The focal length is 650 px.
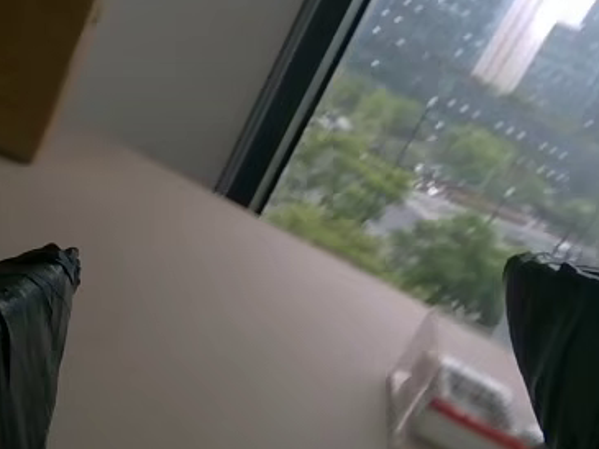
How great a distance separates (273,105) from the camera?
818 mm

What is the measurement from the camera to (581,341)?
8.5 centimetres

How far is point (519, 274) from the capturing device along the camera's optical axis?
0.332 ft

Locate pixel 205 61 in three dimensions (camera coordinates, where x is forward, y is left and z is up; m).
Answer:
(0.789, 0.116, 0.202)

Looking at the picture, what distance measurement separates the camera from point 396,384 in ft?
1.46

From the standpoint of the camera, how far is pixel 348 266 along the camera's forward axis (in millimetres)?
700

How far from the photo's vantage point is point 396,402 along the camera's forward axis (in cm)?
42.5

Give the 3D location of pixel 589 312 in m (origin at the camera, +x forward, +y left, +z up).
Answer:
(0.083, -0.035, -0.011)

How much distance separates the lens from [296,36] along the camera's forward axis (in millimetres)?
815

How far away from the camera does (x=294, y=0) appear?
2.619 feet

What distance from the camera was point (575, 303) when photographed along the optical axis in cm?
8.6
